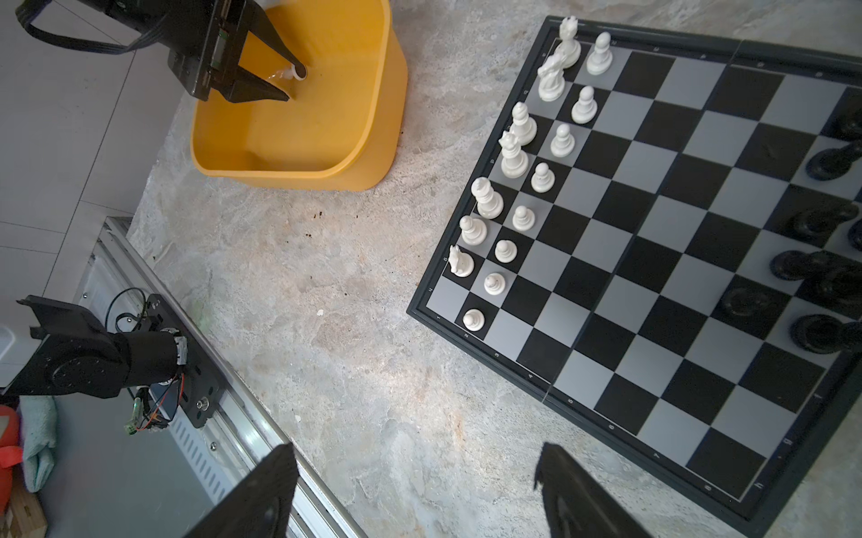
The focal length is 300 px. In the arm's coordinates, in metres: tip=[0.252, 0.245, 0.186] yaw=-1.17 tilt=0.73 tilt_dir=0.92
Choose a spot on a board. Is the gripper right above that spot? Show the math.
Board: pixel (654, 261)
Where the gripper would land: (497, 384)
Gap right in the image: about 0.109 m
Gap up in the image: about 0.082 m
Image right, in the arm's axes = (cos(yaw), sin(yaw)) = (cos(-1.17), sin(-1.17)) = (0.390, -0.921)
Image up, in the arm's axes = (-sin(yaw), cos(yaw)) = (0.921, 0.390)
Move = gap right * image right + gap up * image up = 0.109 * (0.390, -0.921) + 0.082 * (0.921, 0.390) = (0.118, -0.068) m
Target = tip + move = (0.252, 0.245) + (0.118, -0.068) = (0.370, 0.177) m
Length of the move = sqrt(0.118^2 + (-0.068)^2) = 0.136 m
Lined up (within 0.02 m)? 0.136 >= 0.02, so no
